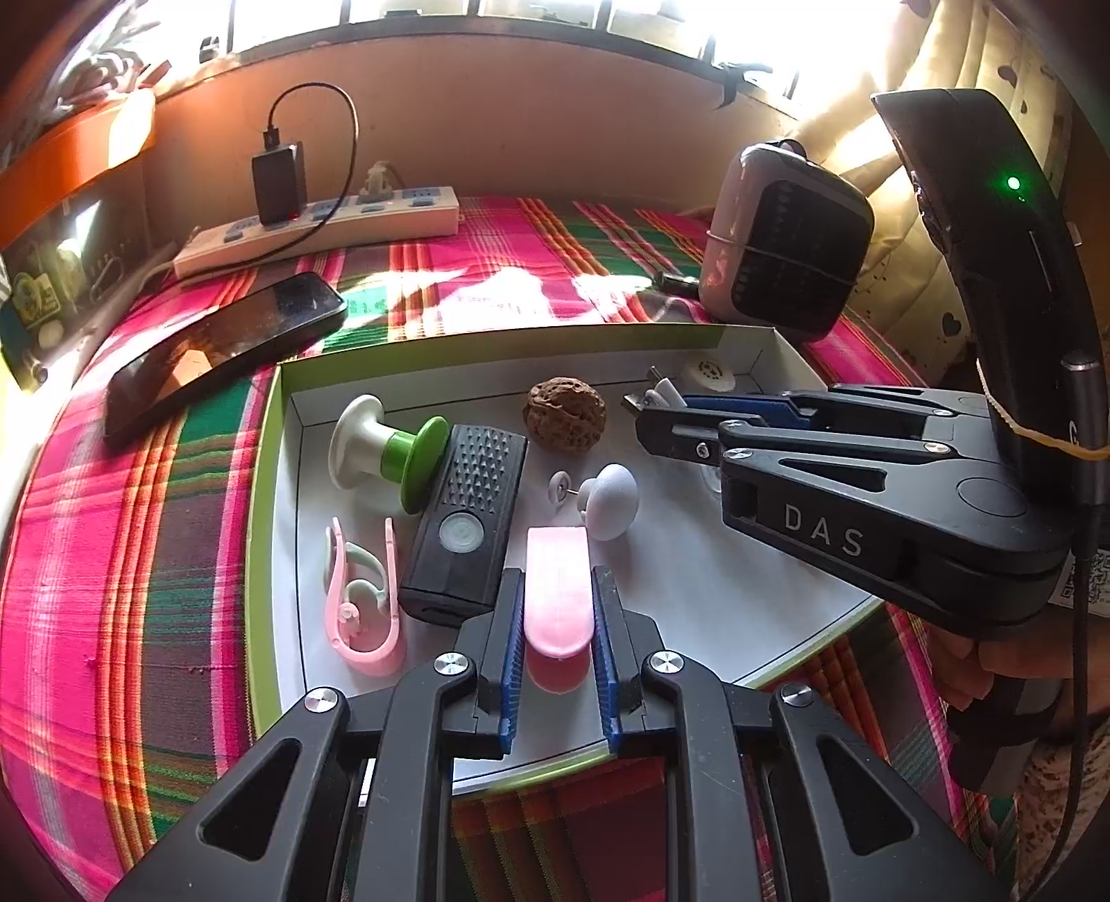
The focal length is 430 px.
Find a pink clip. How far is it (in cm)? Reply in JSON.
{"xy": [556, 571], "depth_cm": 11.1}
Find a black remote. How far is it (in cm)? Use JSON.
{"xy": [456, 562], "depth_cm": 11.3}
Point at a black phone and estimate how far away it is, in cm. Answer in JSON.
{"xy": [283, 318], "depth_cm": 19.1}
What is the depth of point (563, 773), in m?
0.074
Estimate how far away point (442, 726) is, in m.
0.065
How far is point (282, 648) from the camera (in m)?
0.094
